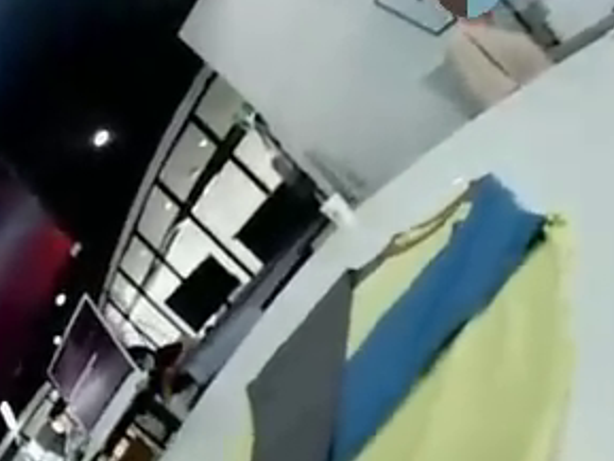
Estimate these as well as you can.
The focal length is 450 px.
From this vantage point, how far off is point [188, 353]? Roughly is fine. 11 feet
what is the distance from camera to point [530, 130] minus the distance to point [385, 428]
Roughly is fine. 1 foot
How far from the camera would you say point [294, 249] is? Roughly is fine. 10 feet
